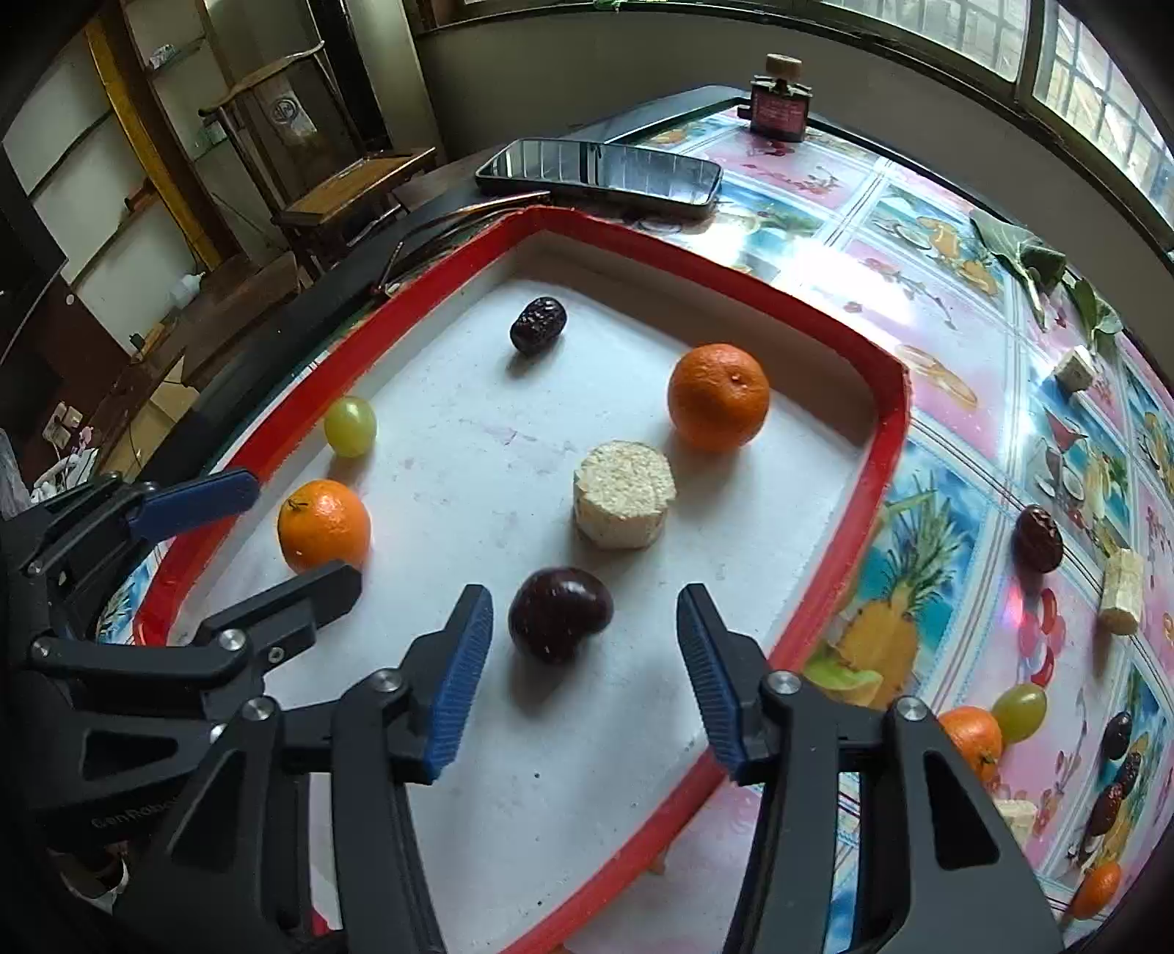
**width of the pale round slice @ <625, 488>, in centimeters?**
3.0 cm.

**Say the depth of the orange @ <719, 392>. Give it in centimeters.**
13.3 cm.

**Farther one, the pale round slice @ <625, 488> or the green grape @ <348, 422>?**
The green grape.

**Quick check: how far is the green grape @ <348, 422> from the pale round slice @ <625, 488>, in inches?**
4.4 in.

